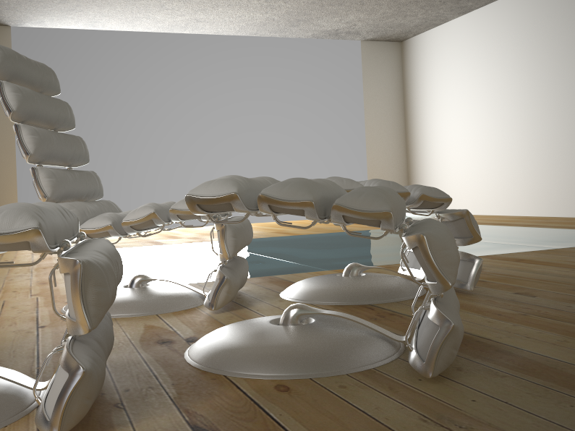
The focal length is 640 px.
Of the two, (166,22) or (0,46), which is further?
(166,22)

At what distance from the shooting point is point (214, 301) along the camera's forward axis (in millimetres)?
2113

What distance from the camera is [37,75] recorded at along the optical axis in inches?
95.1

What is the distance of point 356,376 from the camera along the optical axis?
1.37 metres

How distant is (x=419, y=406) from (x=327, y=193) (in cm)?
54

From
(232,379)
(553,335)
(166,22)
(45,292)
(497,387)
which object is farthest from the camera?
(166,22)

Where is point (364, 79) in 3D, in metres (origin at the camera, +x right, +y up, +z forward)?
(1.08, 1.90, 8.91)

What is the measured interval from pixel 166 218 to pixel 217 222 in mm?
786

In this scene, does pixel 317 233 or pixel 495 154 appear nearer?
pixel 317 233

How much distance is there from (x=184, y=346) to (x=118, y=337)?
0.25 m

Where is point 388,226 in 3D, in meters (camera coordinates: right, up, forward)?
(0.21, -0.02, 1.33)

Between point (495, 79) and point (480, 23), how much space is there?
2.39 feet

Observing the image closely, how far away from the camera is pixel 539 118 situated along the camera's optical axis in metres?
6.82

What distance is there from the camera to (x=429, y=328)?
1336 mm

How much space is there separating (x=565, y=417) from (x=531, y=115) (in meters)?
6.36

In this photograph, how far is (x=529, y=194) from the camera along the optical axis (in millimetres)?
7051

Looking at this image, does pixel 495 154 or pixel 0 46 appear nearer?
pixel 0 46

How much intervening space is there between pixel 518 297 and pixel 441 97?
21.4ft

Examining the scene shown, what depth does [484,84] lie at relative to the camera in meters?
7.57

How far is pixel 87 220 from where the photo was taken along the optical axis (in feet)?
7.28

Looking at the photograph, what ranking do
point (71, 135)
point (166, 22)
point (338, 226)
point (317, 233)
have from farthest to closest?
1. point (166, 22)
2. point (338, 226)
3. point (317, 233)
4. point (71, 135)

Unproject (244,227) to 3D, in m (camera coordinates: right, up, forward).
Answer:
(-0.16, -0.04, 2.36)

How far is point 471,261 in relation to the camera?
2311mm
